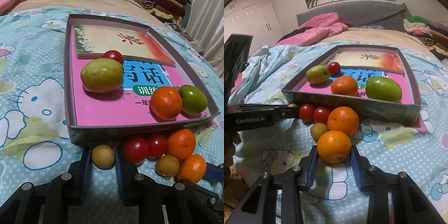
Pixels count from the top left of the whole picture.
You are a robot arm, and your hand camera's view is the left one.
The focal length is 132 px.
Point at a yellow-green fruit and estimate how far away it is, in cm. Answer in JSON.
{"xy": [102, 75], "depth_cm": 12.9}
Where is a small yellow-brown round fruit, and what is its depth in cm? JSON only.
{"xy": [103, 159], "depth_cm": 10.9}
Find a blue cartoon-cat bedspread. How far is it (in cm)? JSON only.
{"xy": [11, 78], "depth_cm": 13.5}
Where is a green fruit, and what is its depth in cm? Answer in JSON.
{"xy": [194, 99], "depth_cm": 14.8}
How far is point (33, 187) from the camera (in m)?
0.067
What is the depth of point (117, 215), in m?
0.092
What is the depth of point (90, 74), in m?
0.129
